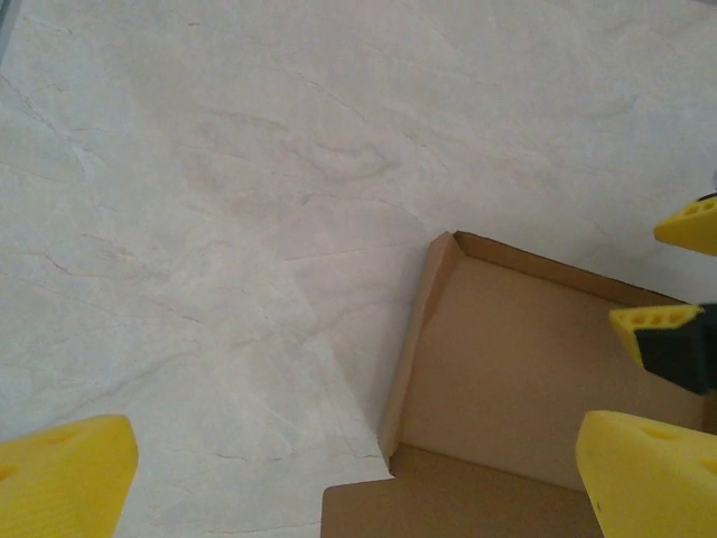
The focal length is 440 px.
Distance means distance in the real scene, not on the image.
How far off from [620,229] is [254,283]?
0.322m

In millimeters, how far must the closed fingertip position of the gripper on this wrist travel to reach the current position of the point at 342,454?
264

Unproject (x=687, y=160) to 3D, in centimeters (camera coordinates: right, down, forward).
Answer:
(31.4, -10.3, 40.7)

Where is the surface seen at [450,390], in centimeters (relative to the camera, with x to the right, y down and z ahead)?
(7.9, 9.6, 35.2)

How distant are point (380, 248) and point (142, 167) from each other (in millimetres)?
200

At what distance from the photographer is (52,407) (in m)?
0.316

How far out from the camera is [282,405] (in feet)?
1.100

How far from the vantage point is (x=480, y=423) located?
1.152ft

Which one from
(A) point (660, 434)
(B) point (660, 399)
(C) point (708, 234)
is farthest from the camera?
(B) point (660, 399)

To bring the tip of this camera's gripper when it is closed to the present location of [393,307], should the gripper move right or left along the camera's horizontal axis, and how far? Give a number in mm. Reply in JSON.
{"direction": "right", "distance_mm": 33}

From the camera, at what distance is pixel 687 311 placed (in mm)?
262

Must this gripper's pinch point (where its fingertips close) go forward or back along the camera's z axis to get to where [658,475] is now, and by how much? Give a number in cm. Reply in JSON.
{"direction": "back", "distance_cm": 2.3}

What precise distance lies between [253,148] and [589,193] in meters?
0.296

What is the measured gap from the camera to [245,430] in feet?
1.081

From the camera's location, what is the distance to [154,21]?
1.192ft

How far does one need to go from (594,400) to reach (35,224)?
1.535 ft

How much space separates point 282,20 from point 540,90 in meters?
0.238

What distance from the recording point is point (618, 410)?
1.203ft

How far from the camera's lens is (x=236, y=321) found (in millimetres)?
340

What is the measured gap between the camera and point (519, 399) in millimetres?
358

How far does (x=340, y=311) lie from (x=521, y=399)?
0.165 metres

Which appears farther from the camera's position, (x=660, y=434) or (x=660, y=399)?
(x=660, y=399)

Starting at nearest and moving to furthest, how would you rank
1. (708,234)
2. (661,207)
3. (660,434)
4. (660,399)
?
1. (660,434)
2. (708,234)
3. (660,399)
4. (661,207)

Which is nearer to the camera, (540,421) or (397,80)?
(540,421)

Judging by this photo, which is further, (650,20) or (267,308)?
(650,20)

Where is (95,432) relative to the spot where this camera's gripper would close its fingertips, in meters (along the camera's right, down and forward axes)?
(-0.048, -0.005, -0.012)

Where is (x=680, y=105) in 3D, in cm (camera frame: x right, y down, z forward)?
(31.2, -15.6, 41.4)
